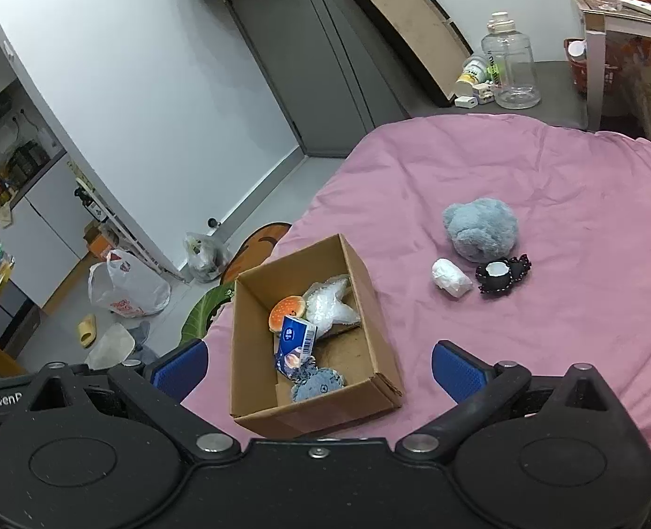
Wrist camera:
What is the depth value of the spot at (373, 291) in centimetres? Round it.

41

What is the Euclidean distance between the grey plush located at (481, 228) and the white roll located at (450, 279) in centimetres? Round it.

7

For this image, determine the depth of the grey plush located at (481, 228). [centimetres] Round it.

37

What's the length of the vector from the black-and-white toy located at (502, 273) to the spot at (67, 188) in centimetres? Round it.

243

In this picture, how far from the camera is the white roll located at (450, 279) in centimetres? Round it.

37

